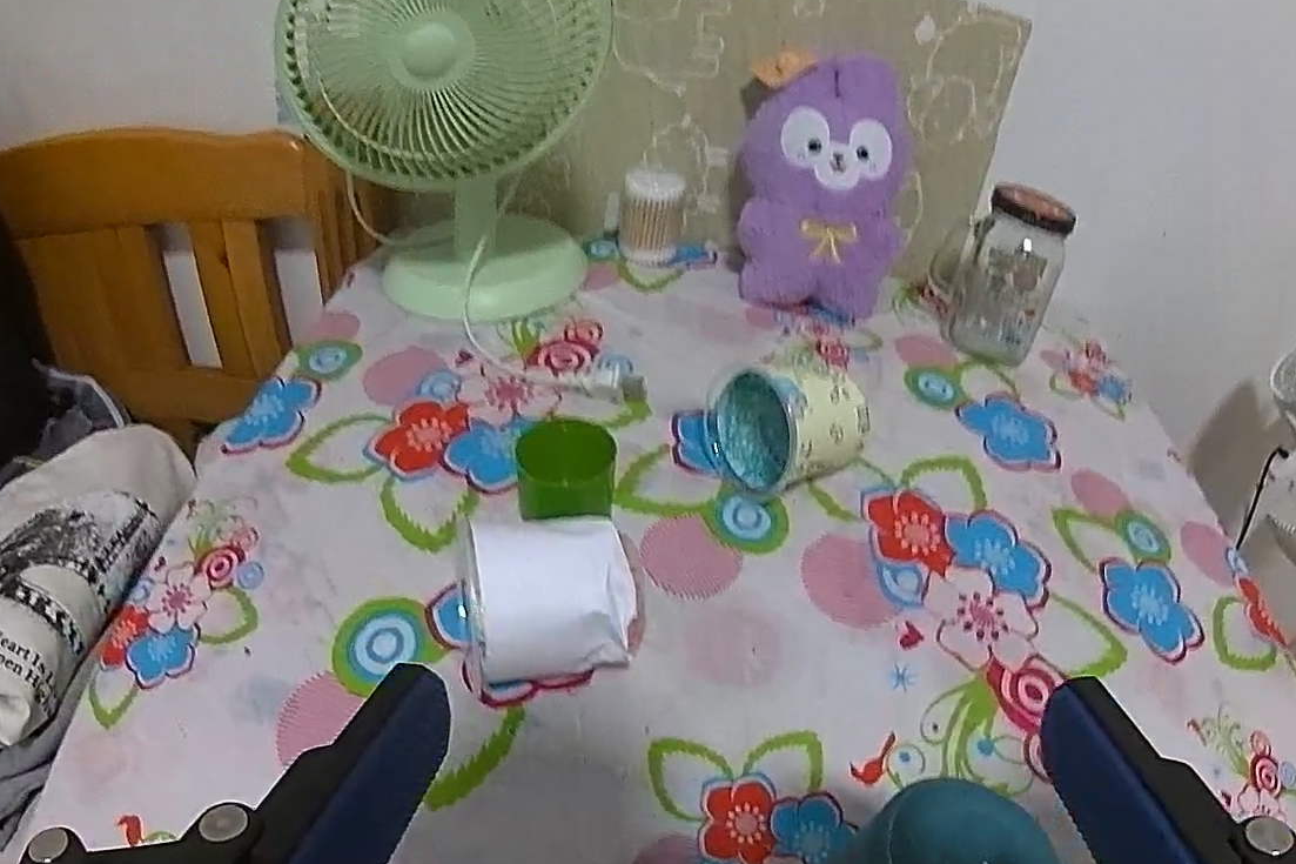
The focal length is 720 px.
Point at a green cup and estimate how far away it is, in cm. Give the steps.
Location: (566, 471)
Edge pixels: (516, 469), (613, 464)
Apparent span = sqrt((613 - 516)**2 + (469 - 464)**2) = 97 px
True span ~ 5.0 cm
Depth = focal length * true span / apparent span = 720 * 5.0 / 97 = 37.1 cm
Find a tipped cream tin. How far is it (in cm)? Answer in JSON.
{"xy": [787, 428], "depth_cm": 39.8}
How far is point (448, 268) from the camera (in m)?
0.524
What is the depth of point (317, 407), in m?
0.413
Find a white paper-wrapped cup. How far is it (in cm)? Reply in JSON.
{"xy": [552, 604], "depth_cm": 26.7}
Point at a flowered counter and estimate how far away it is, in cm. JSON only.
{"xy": [969, 587], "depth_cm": 39.0}
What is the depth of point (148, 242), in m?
0.564
